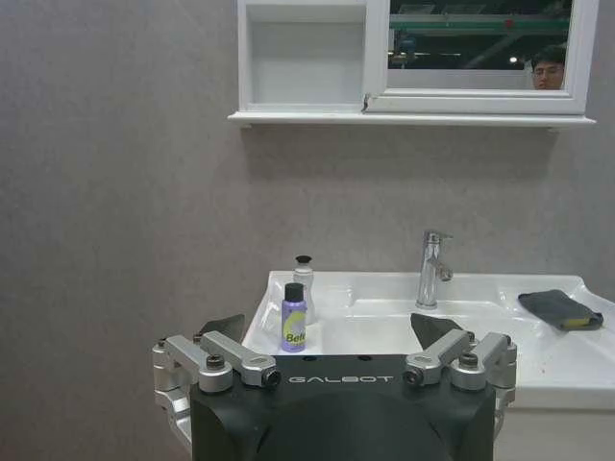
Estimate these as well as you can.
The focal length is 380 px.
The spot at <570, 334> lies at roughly 76 cm from the camera.
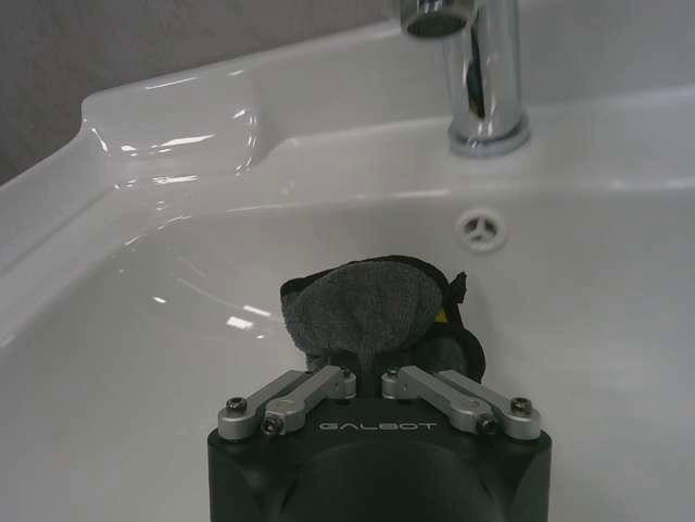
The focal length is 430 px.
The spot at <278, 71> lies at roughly 32 cm from the camera.
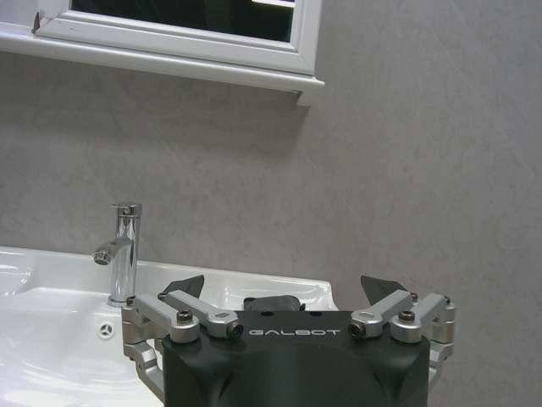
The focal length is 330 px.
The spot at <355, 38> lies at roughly 67 cm from the camera.
